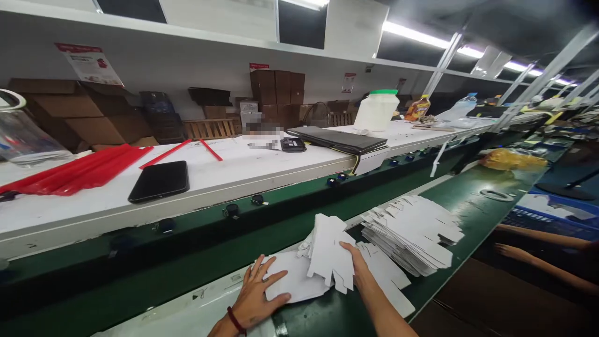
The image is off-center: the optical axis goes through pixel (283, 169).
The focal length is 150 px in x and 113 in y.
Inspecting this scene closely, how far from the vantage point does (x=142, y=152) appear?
44.4 cm

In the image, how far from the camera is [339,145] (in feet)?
1.33

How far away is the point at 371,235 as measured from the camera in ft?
1.94

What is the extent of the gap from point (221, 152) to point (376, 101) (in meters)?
0.66

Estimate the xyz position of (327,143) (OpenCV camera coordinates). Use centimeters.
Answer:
(13.0, -10.1, 43.9)

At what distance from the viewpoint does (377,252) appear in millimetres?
529

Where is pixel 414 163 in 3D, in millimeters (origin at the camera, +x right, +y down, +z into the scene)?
(1162, -72, 1305)

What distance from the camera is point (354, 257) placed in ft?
1.38

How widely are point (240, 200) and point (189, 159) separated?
0.48 metres

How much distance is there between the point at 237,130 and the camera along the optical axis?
3378 millimetres

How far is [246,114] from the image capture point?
321.4 centimetres

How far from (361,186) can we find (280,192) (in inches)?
20.64

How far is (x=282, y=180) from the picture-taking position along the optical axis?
964mm

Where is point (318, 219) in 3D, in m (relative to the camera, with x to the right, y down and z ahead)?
(0.122, 0.232, 0.517)

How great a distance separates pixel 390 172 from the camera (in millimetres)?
1123

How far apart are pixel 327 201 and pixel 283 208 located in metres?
0.26
